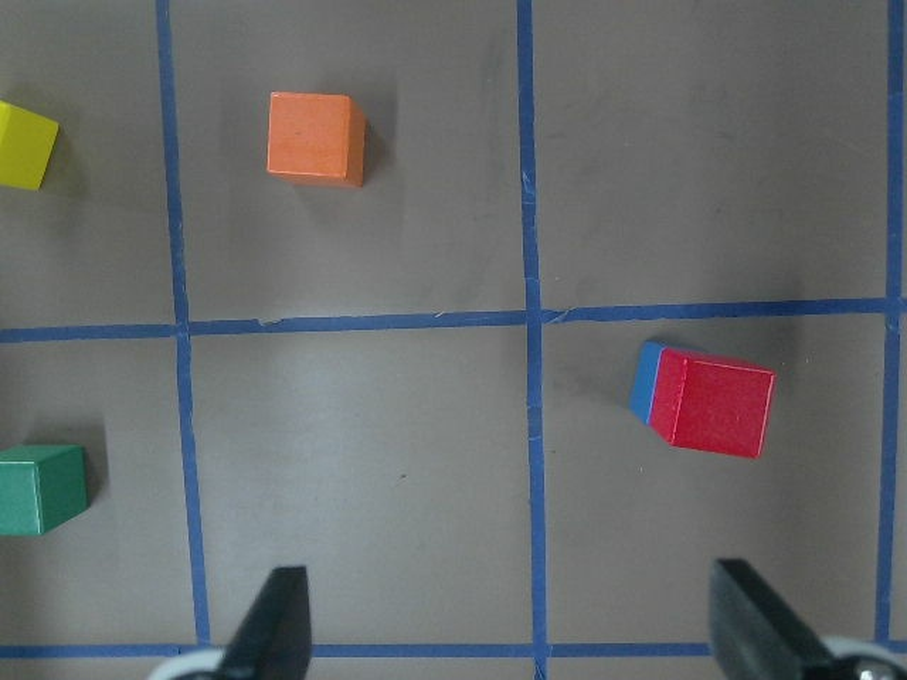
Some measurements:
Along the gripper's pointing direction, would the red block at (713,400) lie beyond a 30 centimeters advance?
no
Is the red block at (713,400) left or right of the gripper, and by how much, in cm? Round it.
right 12
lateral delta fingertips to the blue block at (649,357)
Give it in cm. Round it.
right 11
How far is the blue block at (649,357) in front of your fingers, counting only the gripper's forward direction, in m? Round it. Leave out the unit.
0.26
